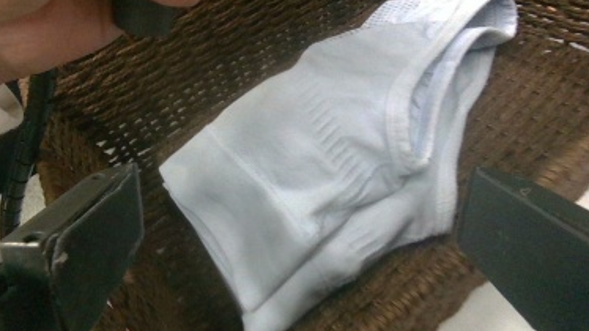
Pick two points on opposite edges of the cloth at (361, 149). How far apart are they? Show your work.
Real span ≈ 25.5 cm
Endpoints: (208, 247), (489, 69)
Span in pixels = √((489 - 208)² + (247 - 69)²) = 333 px
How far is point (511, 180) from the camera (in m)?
0.077
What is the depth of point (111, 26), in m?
0.145
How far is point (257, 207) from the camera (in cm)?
22.2
